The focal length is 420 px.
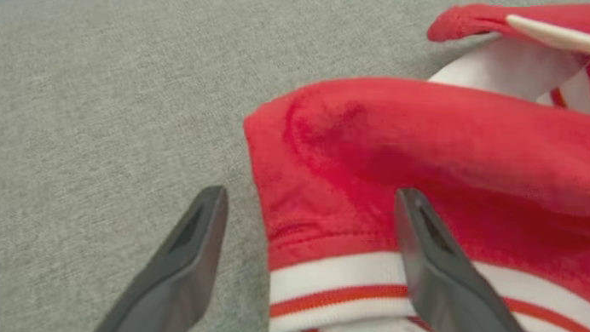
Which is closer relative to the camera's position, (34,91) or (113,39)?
(34,91)

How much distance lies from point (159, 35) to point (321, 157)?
5.24 inches

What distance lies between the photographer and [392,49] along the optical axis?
0.613 feet

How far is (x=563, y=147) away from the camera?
0.326 feet

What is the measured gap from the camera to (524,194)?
0.327 ft

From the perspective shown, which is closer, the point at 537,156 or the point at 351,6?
the point at 537,156

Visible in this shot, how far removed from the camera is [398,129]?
0.105 m

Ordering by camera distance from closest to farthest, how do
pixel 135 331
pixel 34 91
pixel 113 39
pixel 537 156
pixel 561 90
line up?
pixel 135 331 → pixel 537 156 → pixel 561 90 → pixel 34 91 → pixel 113 39

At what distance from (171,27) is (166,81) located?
45 mm

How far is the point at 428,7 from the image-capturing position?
0.680 ft

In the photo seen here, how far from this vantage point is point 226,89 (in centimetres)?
17.5

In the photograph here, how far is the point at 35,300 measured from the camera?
122 millimetres

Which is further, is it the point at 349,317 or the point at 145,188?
the point at 145,188

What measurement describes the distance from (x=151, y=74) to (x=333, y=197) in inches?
4.49

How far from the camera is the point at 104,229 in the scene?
5.34 inches

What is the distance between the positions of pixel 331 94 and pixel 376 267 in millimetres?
48

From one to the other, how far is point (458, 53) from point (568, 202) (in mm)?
103

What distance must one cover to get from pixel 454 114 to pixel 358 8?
127mm

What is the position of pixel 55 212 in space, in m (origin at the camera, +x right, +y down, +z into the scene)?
(-0.082, 0.016, 0.141)

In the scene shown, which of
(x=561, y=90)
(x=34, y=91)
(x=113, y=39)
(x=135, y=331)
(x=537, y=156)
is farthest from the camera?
(x=113, y=39)

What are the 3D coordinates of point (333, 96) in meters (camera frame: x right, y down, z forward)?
(0.010, -0.018, 0.111)

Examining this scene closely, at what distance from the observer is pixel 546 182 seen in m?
0.096

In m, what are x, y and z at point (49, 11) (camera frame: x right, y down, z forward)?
(-0.140, -0.089, 0.238)
